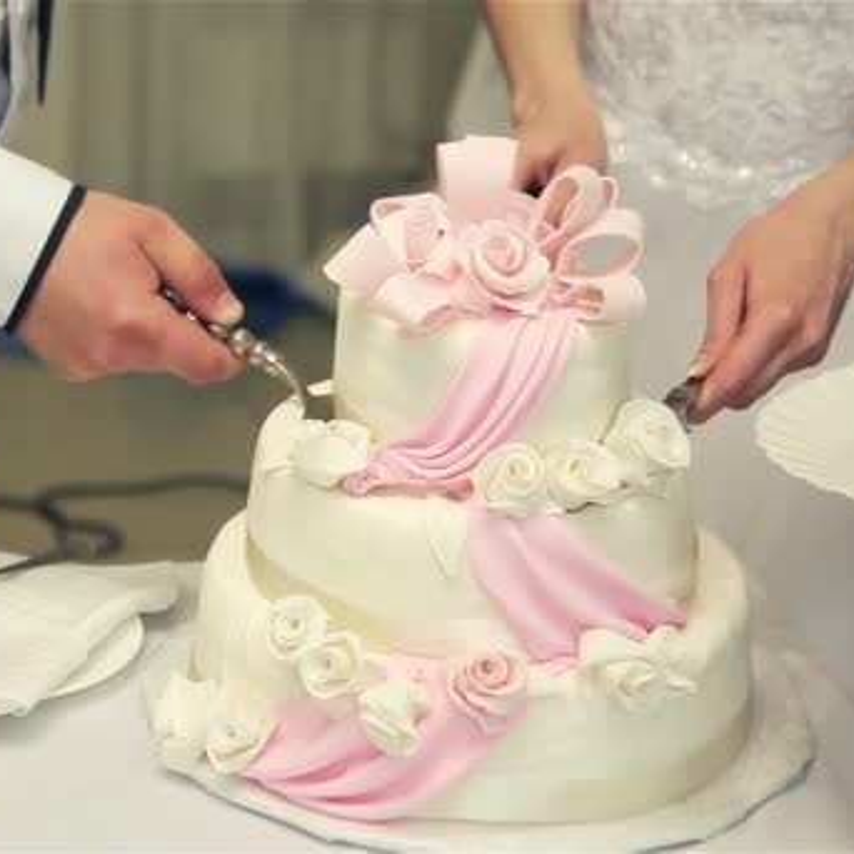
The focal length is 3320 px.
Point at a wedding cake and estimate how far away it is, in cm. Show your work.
Position in the image: (473, 538)
Edges: (423, 817), (513, 143)
Span in the image = √((513 - 423)² + (817 - 143)²) = 680 px
True span ≈ 36.0 cm
Depth = focal length · true span / span in the image = 3320 · 36.0 / 680 = 175.8 cm
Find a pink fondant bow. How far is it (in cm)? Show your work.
Position in the image: (495, 245)
Edges: (323, 268), (640, 243)
Span in the image = √((640 - 323)² + (268 - 243)²) = 318 px
True span ≈ 17.2 cm
Depth = focal length · true span / span in the image = 3320 · 17.2 / 318 = 179.6 cm
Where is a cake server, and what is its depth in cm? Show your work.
Position in the image: (258, 358)
Edges: (161, 288), (330, 413)
Span in the image = √((330 - 161)² + (413 - 288)²) = 210 px
True span ≈ 12.1 cm
Depth = focal length · true span / span in the image = 3320 · 12.1 / 210 = 191.3 cm
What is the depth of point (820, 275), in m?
1.898
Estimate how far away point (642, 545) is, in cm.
175.5
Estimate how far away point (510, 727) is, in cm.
173.8
